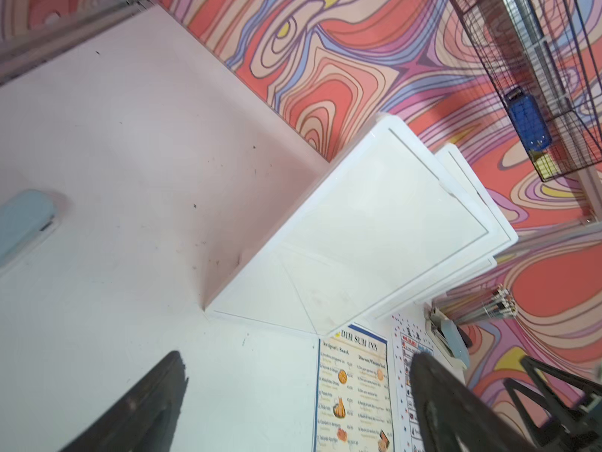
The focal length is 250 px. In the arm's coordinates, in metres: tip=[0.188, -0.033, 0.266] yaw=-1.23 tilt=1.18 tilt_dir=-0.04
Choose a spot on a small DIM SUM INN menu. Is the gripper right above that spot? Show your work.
Small DIM SUM INN menu: pixel (354, 426)
Where the gripper would land: (125, 383)
Offset right in the image ≈ 0.354 m
Offset up in the image ≈ -0.051 m
Image right, in the arm's axes = (cos(yaw), sin(yaw)) = (cos(-1.23), sin(-1.23)) = (0.334, -0.942)
Image up, in the arm's axes = (-sin(yaw), cos(yaw)) = (0.942, 0.334)
Move = offset right × image right + offset up × image up = 0.354 × (0.334, -0.942) + (-0.051) × (0.942, 0.334) = (0.070, -0.351) m
New position = tip + move = (0.188, -0.033) + (0.070, -0.351) = (0.258, -0.384) m
Length of the move = √(0.070² + (-0.351)²) = 0.358 m
Lined up (within 0.02 m)? 0.358 ≥ 0.02, so no
